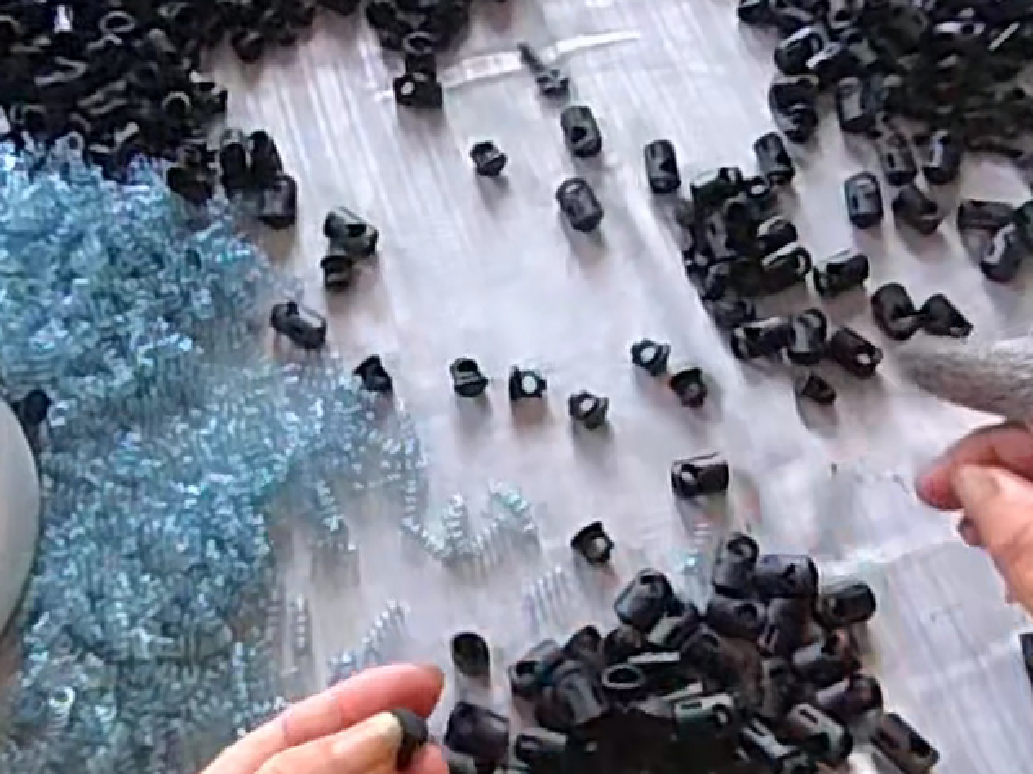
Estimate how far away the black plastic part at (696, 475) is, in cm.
39.5
